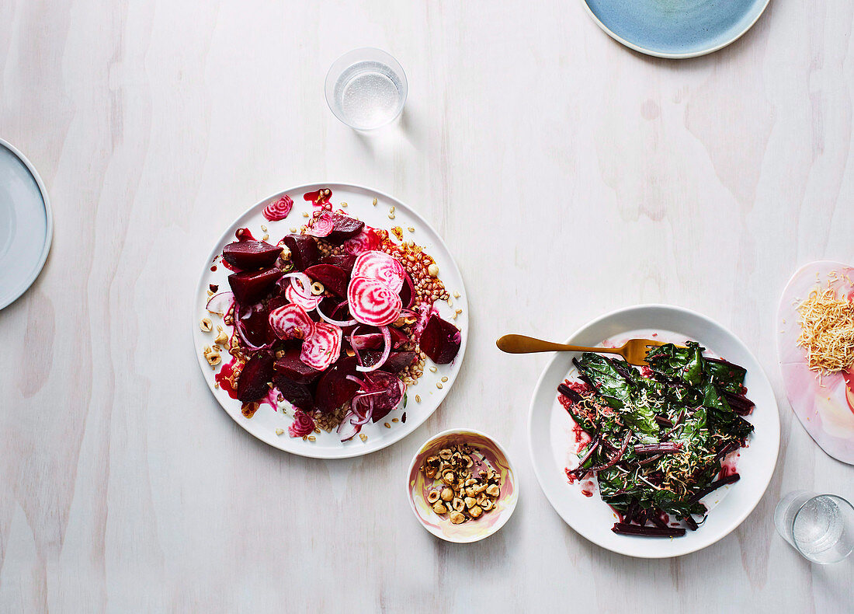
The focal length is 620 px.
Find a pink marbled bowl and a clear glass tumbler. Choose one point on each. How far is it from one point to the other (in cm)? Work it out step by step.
Pink marbled bowl: pixel (425, 484), depth ≈ 62.7 cm
Clear glass tumbler: pixel (366, 88), depth ≈ 64.3 cm
Offset in the image plane ≈ 41.3 cm
Depth offset = 64.3 - 62.7 = 1.6 cm
Distance = √(offset in the image plane² + depth offset²) = √(41.3² + 1.6²) = 41.3 cm
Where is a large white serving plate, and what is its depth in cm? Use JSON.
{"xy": [425, 383], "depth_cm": 62.8}
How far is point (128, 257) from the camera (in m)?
0.663
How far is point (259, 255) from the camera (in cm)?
60.1
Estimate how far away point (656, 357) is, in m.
0.619
